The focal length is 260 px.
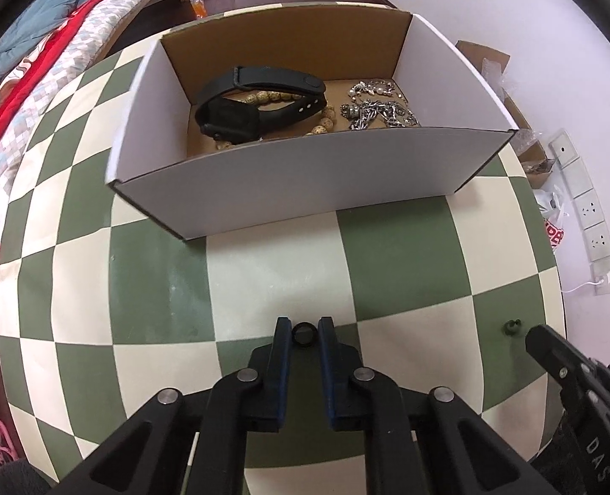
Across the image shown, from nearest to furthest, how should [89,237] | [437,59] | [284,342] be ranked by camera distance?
[284,342], [437,59], [89,237]

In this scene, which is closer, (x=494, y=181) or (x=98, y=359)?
(x=98, y=359)

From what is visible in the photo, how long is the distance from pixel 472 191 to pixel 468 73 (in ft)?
0.279

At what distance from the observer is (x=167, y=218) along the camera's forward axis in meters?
0.112

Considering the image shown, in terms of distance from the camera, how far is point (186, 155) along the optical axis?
155mm

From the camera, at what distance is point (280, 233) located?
0.477 feet

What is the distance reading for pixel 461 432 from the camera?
0.156 ft

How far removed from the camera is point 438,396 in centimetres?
6.1

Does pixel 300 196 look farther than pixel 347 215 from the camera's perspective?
No

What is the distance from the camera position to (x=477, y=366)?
124 mm

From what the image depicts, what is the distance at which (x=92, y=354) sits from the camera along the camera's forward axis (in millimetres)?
123

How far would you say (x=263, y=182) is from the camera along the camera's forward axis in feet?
0.340

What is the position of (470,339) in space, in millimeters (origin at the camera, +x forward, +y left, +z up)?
(128, -102, -55)

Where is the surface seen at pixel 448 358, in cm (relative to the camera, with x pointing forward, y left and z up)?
(12.6, -8.5, -6.4)

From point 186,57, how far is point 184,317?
17.1 cm

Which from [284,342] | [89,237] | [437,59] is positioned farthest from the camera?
[89,237]

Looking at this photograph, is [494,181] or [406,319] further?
[494,181]

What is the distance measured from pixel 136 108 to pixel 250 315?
122mm

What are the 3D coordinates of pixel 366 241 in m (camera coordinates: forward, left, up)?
(0.144, -0.035, 0.004)

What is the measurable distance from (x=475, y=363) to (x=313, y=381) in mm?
102

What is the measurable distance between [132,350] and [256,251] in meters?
0.102

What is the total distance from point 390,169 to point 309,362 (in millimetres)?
105

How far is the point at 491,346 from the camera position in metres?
0.127
